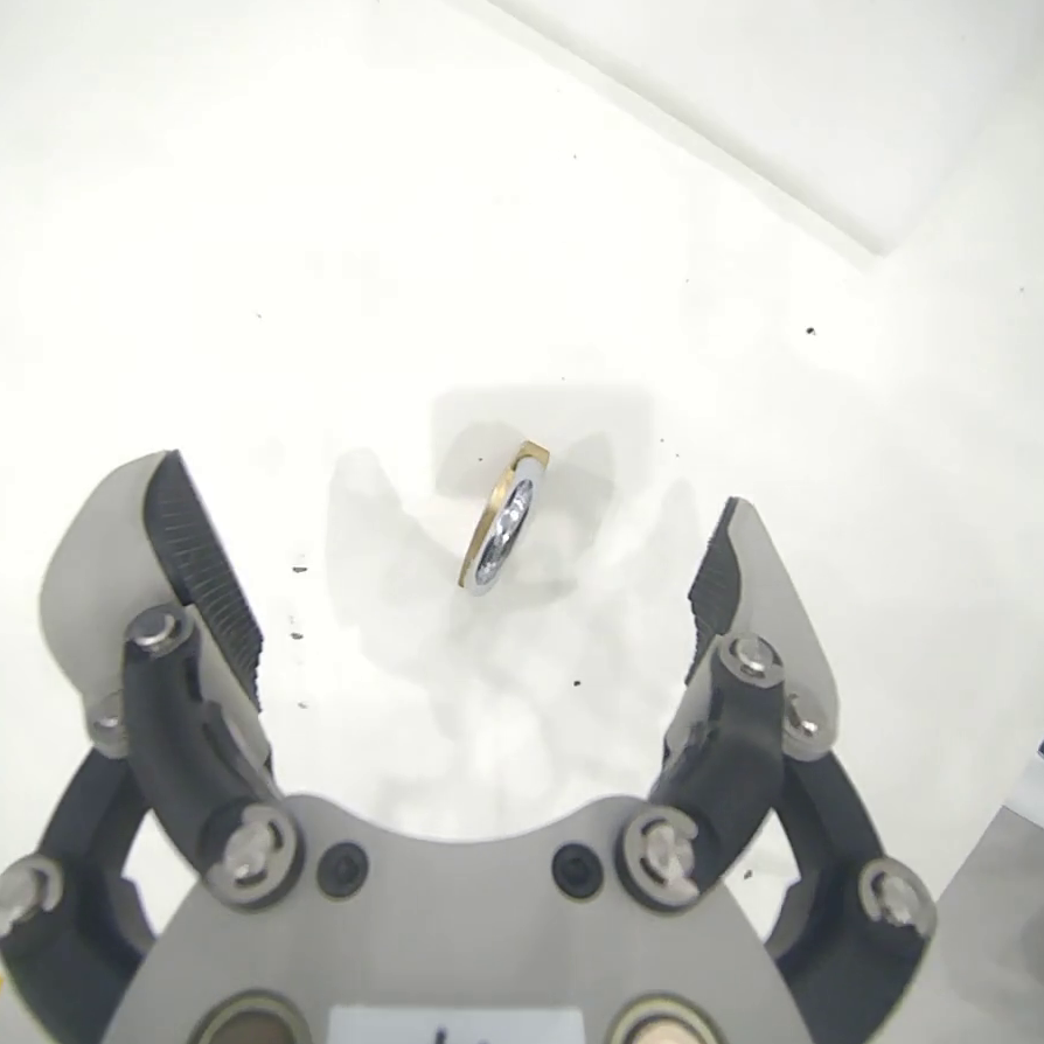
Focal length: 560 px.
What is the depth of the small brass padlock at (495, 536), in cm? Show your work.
Physical size: about 5.3 cm
Opposite edges: (470, 591), (537, 444)
Apparent size = sqrt((537 - 470)^2 + (591 - 444)^2) = 162 px
Depth = focal length * physical size / apparent size = 560 * 5.3 / 162 = 18.3 cm
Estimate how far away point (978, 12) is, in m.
0.162
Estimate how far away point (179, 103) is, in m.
0.184
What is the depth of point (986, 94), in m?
0.165
